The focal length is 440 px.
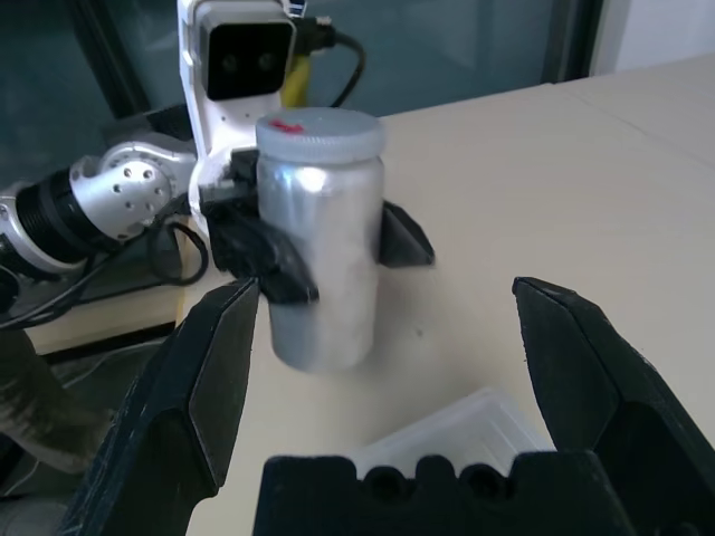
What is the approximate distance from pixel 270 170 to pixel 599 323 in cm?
13.1

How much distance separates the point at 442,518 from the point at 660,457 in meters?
0.042

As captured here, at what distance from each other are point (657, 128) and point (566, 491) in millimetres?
641

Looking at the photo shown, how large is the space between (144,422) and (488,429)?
0.237 m

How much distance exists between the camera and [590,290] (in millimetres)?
349

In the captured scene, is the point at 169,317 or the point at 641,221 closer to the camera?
the point at 641,221

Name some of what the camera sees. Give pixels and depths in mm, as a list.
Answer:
- bottle [321, 240]: 186 mm

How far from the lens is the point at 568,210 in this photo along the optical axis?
0.440 m

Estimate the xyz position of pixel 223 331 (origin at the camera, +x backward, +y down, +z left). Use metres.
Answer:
(-0.098, 0.014, 0.028)

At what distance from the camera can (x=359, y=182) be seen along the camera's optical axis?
178mm

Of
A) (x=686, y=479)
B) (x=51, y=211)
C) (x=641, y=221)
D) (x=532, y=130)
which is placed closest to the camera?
(x=686, y=479)

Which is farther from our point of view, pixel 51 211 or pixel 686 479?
pixel 51 211

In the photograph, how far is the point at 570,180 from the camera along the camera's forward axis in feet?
1.587

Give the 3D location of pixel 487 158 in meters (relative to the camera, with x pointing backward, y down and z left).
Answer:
(-0.555, -0.138, -0.172)

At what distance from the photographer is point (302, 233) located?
18.4cm

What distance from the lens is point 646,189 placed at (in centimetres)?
44.8

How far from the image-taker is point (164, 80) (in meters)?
0.867

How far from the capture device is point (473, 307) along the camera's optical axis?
0.353 meters
